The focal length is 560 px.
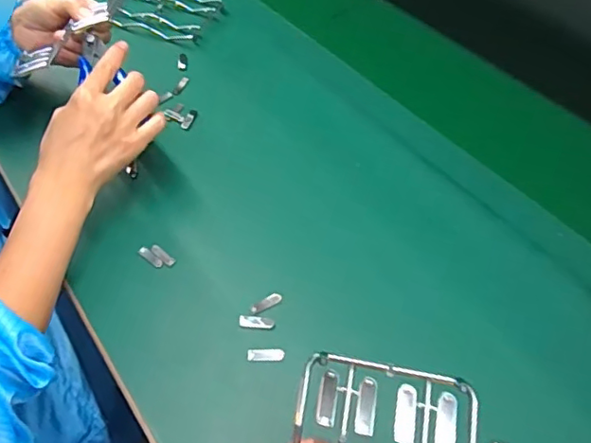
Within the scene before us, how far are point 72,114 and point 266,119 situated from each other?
0.22 meters

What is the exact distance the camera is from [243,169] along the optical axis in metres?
0.58

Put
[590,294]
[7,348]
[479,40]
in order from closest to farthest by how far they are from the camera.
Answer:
[7,348] → [590,294] → [479,40]

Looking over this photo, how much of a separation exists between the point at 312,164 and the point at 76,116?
0.24 metres

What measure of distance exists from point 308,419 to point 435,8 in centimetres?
182.8

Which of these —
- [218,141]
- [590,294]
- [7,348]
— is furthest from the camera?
[218,141]

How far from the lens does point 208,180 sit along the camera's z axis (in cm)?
57.9

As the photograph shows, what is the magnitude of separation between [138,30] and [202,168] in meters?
0.24

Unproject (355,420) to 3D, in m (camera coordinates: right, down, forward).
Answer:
(0.030, 0.103, 0.308)

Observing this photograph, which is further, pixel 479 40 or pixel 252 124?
pixel 479 40

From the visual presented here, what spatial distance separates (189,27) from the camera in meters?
0.70

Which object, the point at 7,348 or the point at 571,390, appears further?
the point at 571,390

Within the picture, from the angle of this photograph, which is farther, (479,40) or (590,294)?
(479,40)

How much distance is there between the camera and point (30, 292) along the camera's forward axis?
0.44m

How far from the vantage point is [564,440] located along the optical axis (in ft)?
1.68

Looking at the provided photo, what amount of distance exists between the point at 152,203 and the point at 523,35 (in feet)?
4.98

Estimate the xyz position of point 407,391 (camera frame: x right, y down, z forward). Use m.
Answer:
(0.057, 0.088, 0.311)

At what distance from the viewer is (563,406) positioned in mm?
514

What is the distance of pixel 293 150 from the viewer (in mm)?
589

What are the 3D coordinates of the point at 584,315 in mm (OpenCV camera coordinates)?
(239, 77, 512)

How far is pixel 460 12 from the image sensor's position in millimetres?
1826

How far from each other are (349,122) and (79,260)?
30.5 centimetres

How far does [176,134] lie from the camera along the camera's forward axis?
59.7cm
